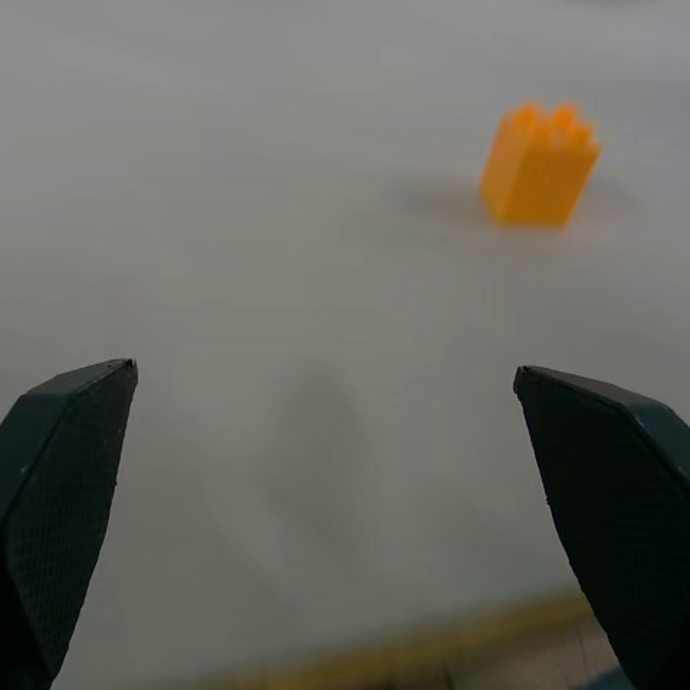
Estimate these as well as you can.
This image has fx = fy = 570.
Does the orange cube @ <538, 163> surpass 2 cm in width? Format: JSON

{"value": true}

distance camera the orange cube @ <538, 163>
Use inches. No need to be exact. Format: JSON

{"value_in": 9}

